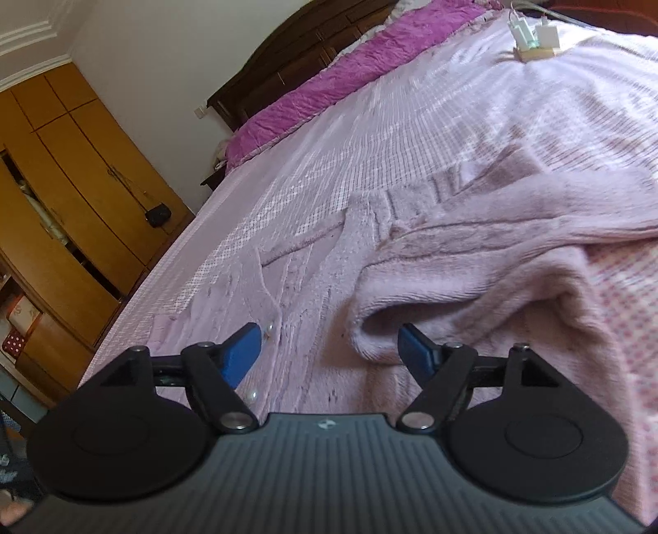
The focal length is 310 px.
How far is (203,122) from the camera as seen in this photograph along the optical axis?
84.94 inches

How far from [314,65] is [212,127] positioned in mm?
970

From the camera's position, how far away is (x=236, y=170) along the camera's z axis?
1.45 meters

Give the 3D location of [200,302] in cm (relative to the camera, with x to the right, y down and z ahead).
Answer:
(-19.2, 6.7, 42.8)

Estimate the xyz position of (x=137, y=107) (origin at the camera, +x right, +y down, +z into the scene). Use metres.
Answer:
(-1.682, -1.323, 2.070)

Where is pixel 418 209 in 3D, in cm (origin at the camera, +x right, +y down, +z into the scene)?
(8.5, -4.6, 28.1)

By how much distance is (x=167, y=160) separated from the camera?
240.5cm

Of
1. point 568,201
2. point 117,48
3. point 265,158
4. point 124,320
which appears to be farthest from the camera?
point 117,48

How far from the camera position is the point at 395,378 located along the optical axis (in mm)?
170

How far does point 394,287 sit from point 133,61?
286.7 cm

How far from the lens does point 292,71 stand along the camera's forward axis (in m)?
1.77

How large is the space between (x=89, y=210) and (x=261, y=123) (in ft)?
4.94

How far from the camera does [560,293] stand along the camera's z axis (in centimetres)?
12.6

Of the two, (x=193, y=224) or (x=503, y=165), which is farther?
(x=193, y=224)

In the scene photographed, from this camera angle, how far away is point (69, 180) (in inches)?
64.80

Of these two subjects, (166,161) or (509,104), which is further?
(166,161)

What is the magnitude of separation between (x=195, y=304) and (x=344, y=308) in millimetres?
286

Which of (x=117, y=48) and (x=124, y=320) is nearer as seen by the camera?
(x=124, y=320)

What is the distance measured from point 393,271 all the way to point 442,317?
1.75 inches

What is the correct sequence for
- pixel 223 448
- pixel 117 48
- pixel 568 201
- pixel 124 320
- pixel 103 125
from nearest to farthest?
pixel 223 448, pixel 568 201, pixel 124 320, pixel 117 48, pixel 103 125

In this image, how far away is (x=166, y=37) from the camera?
5.498ft

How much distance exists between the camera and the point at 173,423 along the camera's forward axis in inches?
1.99

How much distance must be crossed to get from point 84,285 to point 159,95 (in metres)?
1.61
